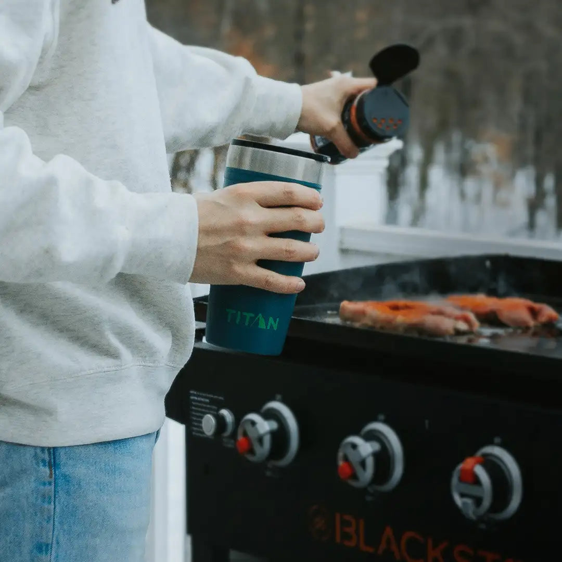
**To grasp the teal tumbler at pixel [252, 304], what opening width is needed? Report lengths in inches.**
Approx. 3.5 in.

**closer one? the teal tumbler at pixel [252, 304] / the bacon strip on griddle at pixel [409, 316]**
The teal tumbler.

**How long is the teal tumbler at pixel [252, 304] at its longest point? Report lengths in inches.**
Approx. 7.8 in.

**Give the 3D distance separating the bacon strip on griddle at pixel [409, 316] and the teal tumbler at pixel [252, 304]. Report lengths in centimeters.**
Approx. 41.0 cm.

